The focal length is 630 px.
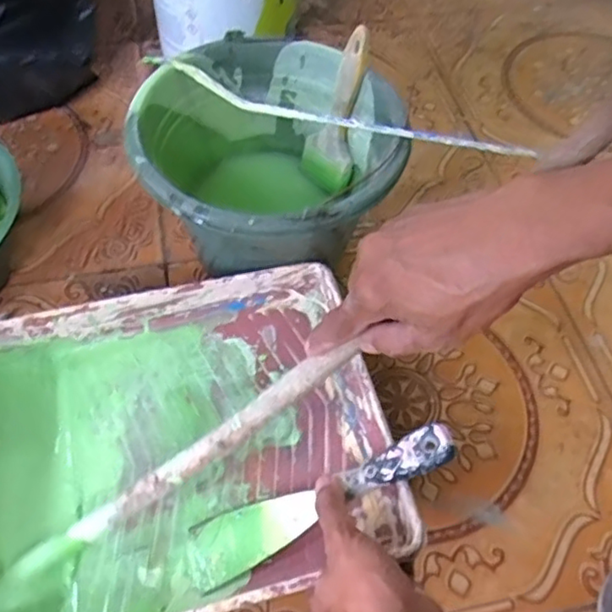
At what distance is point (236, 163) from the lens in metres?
0.700

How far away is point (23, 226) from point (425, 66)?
1.893 feet

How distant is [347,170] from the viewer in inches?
25.85

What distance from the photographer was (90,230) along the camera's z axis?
70.1 centimetres

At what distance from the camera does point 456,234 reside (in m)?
0.310

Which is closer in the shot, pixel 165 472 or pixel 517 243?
pixel 517 243

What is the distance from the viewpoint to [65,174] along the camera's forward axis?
0.749m

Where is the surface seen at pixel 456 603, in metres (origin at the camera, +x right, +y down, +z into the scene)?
(0.119, 0.236, 0.501)

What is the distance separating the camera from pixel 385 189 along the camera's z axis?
530 mm

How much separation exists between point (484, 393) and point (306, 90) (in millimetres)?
358

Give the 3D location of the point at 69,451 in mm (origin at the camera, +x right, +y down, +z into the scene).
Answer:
(-200, 123, 533)

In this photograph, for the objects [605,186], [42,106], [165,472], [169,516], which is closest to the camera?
[605,186]

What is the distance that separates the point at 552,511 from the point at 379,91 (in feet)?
1.350

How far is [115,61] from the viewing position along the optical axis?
2.855ft

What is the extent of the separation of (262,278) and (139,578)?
10.44 inches

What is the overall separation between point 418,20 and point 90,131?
1.689 ft

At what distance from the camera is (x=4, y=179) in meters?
0.620

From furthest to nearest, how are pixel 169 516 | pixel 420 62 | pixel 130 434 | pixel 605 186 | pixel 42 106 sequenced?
1. pixel 420 62
2. pixel 42 106
3. pixel 130 434
4. pixel 169 516
5. pixel 605 186

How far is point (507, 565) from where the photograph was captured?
1.695 ft

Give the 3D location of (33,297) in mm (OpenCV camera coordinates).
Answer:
(-280, -8, 647)

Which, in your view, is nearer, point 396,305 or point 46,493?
point 396,305

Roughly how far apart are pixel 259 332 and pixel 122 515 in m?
0.198

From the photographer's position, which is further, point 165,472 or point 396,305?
point 165,472
